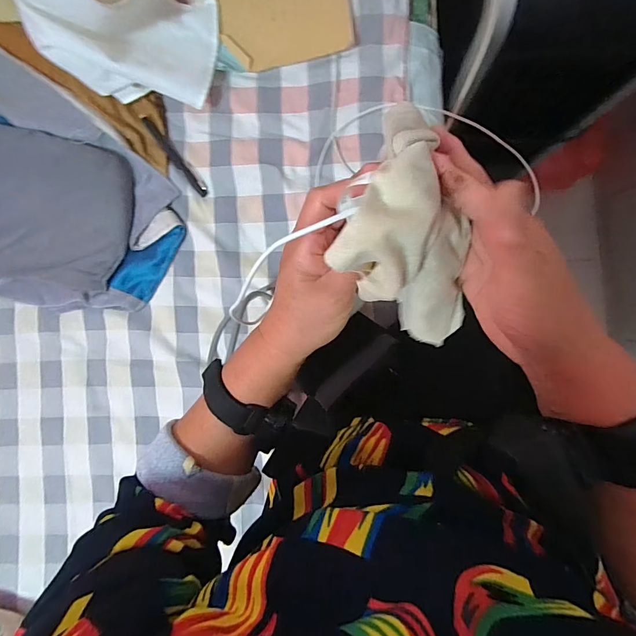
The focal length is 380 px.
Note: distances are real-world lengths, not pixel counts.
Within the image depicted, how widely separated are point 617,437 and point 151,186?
559 millimetres

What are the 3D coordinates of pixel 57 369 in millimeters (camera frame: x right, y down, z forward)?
(-372, 71, 560)

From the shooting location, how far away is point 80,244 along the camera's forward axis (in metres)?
0.514

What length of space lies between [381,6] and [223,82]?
234 millimetres

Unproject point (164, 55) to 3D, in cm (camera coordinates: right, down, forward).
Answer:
(-19.8, -33.9, 47.2)

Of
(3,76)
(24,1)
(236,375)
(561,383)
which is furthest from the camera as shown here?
(3,76)

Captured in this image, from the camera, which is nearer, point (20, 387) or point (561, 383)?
point (561, 383)

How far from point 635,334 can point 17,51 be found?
4.132 ft

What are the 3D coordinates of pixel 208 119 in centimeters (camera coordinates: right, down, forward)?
(-15.2, -27.9, 51.7)

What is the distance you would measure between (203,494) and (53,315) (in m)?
0.414

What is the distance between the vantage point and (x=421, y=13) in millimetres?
498

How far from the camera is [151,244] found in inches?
20.93

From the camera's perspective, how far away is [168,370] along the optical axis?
54.1cm

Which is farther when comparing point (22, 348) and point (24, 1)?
point (22, 348)

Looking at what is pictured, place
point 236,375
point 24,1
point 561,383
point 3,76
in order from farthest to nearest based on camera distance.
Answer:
1. point 3,76
2. point 24,1
3. point 236,375
4. point 561,383

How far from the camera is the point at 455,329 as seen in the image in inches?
11.17

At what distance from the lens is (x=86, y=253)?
0.519 meters

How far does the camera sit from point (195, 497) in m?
0.300

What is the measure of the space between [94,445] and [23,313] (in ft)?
0.717

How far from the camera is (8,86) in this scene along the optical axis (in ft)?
1.615

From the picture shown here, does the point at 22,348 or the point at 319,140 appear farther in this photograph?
the point at 22,348

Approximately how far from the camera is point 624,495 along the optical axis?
8.73 inches

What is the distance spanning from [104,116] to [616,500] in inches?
26.02
